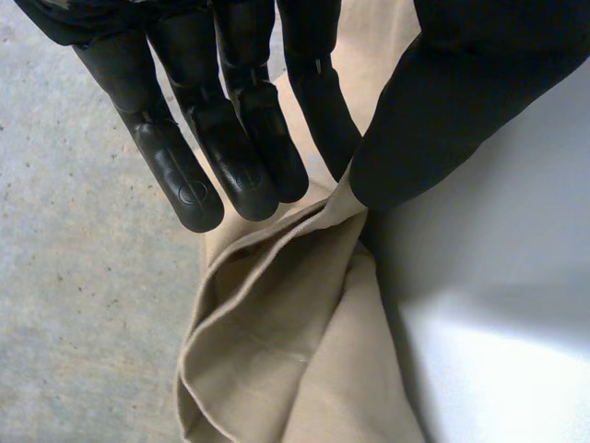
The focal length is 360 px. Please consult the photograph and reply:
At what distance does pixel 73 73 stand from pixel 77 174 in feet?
0.400

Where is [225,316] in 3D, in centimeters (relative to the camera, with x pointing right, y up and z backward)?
(-2.4, -3.1, -12.1)

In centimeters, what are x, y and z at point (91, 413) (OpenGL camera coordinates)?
(-21.5, -19.9, -37.8)

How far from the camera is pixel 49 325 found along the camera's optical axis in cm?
38.2

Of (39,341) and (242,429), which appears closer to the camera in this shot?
(242,429)

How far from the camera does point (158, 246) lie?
409 mm

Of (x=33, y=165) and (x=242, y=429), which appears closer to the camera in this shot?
(x=242, y=429)

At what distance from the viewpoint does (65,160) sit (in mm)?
405

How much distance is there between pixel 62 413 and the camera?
1.226ft

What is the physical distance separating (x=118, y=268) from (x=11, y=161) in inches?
6.54

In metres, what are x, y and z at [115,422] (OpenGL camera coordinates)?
(-0.191, -0.210, -0.381)

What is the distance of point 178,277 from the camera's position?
1.341 ft

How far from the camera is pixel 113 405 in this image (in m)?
0.382

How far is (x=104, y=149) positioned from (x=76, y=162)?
34mm

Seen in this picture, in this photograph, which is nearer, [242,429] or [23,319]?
[242,429]

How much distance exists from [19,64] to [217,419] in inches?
18.93

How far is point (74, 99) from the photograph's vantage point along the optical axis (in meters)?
0.415

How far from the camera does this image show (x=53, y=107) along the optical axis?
410mm

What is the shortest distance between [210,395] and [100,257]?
0.337 meters

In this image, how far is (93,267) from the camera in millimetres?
396

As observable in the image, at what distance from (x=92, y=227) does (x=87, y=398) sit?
18.2 centimetres
